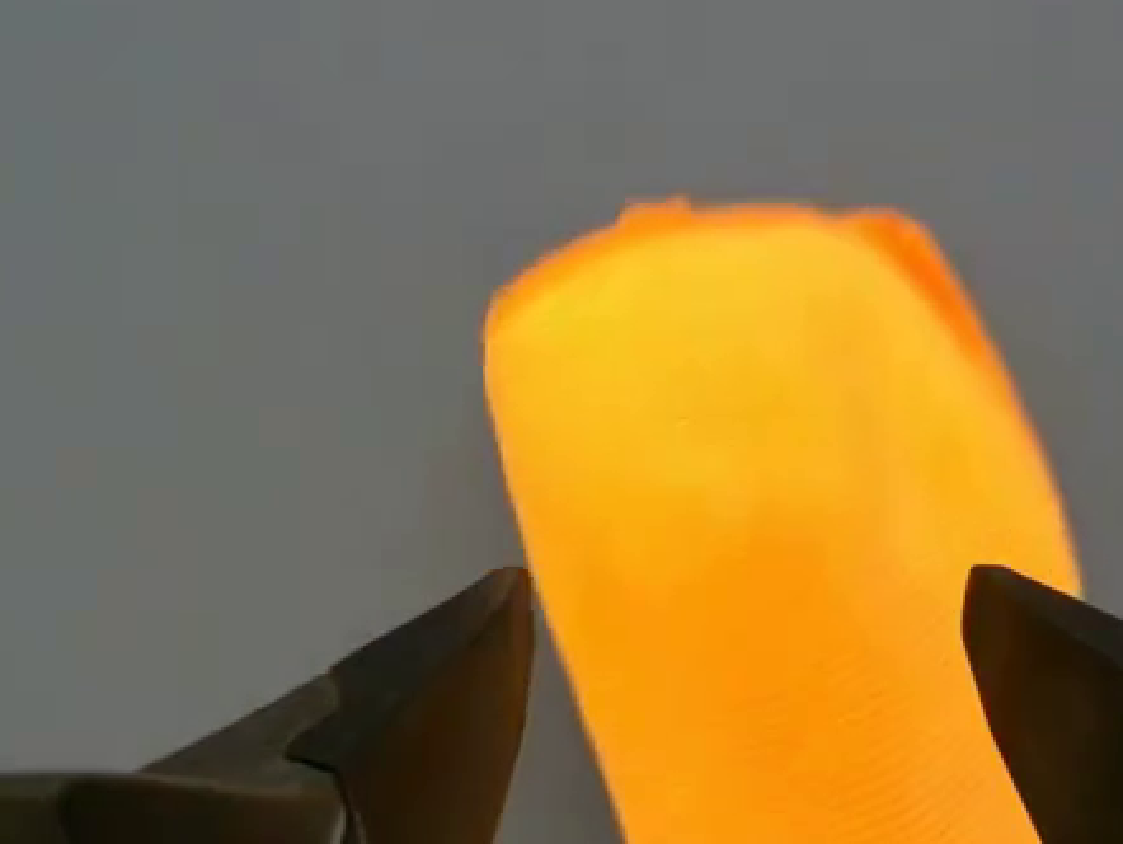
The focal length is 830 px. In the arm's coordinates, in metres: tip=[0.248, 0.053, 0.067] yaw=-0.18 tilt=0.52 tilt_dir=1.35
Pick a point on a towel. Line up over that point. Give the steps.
Towel: pixel (781, 535)
Going straight down, the gripper lands at: (730, 611)
Offset right in the image ≈ 0.008 m
Offset up in the image ≈ 0.012 m
Image right, in the arm's axes = (cos(yaw), sin(yaw)) = (cos(-0.18), sin(-0.18)) = (0.984, -0.179)
Image up, in the arm's axes = (-sin(yaw), cos(yaw)) = (0.179, 0.984)
Move = offset right × image right + offset up × image up = 0.008 × (0.984, -0.179) + 0.012 × (0.179, 0.984) = (0.010, 0.010) m
New position = tip + move = (0.248, 0.053) + (0.010, 0.010) = (0.258, 0.063) m
Distance to move = √(0.010² + 0.010²) = 0.014 m
Lined up before moving (within 0.02 m)? 0.014 < 0.02, so yes
